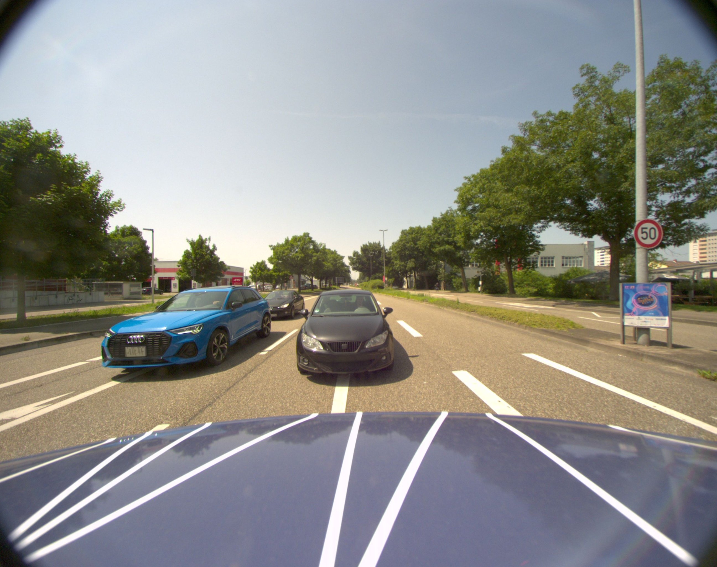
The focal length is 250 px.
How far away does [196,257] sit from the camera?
34.2m

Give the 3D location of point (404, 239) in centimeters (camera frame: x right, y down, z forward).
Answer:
(1089, -1137, 6175)

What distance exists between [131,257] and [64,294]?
1197cm

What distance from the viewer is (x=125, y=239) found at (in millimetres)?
30706

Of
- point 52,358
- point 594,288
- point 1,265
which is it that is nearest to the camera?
point 52,358

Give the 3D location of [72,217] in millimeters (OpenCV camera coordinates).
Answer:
(-11681, -2792, 10232)

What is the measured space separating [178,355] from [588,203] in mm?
24658

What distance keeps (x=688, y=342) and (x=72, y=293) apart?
3754 cm

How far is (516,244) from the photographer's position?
2541 centimetres

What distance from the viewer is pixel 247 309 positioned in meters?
6.70

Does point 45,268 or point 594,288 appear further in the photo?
point 594,288

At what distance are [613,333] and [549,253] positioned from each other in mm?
77782

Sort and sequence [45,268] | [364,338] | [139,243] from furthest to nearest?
[139,243], [45,268], [364,338]

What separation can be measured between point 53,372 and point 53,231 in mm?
9382

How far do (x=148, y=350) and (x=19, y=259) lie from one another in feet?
41.5

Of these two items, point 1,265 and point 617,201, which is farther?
point 617,201

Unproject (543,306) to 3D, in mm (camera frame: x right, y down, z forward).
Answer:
(13705, 1470, 18813)

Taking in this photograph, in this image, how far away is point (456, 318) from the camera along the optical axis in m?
11.1

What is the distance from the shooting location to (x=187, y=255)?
114ft

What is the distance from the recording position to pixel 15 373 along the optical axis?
549 cm

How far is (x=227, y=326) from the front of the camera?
215 inches

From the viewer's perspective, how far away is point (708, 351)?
5987mm

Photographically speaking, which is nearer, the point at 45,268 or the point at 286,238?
the point at 45,268
